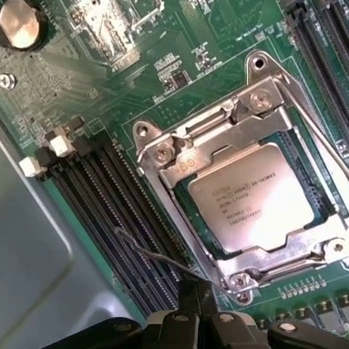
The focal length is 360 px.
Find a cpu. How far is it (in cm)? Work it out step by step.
Position in the image: (252, 198)
Endpoints: (228, 159), (278, 246)
Span in the image = √((278 − 228)² + (246 − 159)²) = 100 px
True span ≈ 4.5 cm
Distance from the camera = focal length × true span ÷ span in the image = 360 × 4.5 ÷ 100 = 16.2 cm
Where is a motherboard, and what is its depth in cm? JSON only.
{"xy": [59, 87], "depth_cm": 16.4}
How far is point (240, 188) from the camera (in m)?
0.150
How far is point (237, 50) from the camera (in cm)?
13.9
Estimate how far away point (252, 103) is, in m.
0.138
